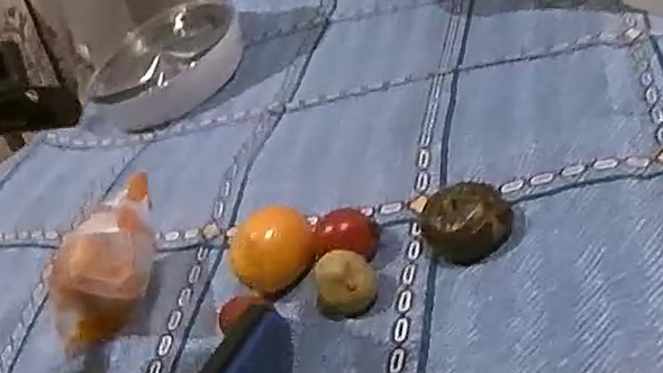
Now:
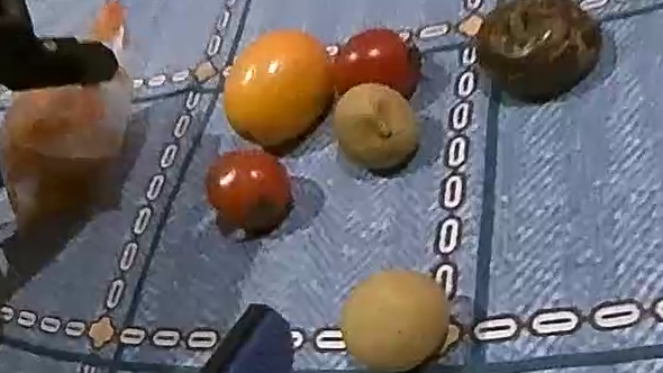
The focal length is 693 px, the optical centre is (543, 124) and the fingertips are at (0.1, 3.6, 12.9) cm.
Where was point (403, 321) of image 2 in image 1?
out of view
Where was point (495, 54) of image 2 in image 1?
[433, 229]
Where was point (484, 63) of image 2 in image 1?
[426, 235]
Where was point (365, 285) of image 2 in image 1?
out of view
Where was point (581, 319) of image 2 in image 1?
out of view
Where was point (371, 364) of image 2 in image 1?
out of view
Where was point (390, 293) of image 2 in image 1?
out of view
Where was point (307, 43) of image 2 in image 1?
[293, 216]
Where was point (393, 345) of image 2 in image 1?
out of view
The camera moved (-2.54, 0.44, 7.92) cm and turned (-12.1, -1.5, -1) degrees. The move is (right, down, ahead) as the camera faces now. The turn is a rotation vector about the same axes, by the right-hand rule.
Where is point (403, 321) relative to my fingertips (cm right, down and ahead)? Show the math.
In image 1: out of view, so can't triangulate
Estimated depth ~ 16.1 cm
Right of the camera ~ -3.4 cm
Down from the camera ~ 4.8 cm
From the fingertips = (right, down, depth) - fingertips = (-3.4, 4.8, 16.1) - (0.1, 3.6, 12.9) = (-3.5, 1.2, 3.2) cm
Between the fingers? no
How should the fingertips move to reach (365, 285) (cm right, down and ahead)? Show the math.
In image 1: out of view, so can't triangulate
Estimated depth ~ 16.7 cm
Right of the camera ~ -4.5 cm
Down from the camera ~ 4.1 cm
From the fingertips = (right, down, depth) - fingertips = (-4.5, 4.1, 16.7) - (0.1, 3.6, 12.9) = (-4.6, 0.5, 3.8) cm
Between the fingers? no
